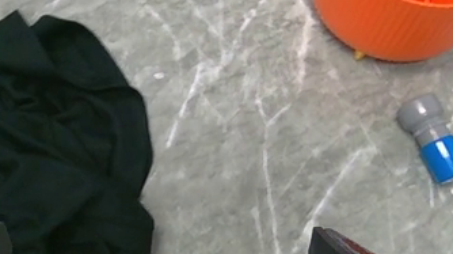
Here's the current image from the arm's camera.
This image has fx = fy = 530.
**Question:** After a pan to centre the black cloth at column 12, row 124 that goes twice as far as needed, on which side of centre does the black cloth at column 12, row 124 end up, left or right?
1: right
2: left
**Answer:** 1: right

**Question:** Suppose a robot must pull the blue cap at column 444, row 156, not push it, so it lines up with the image centre. Which side of the blue cap at column 444, row 156 should the gripper hold, right or left?
1: right
2: left
**Answer:** 2: left

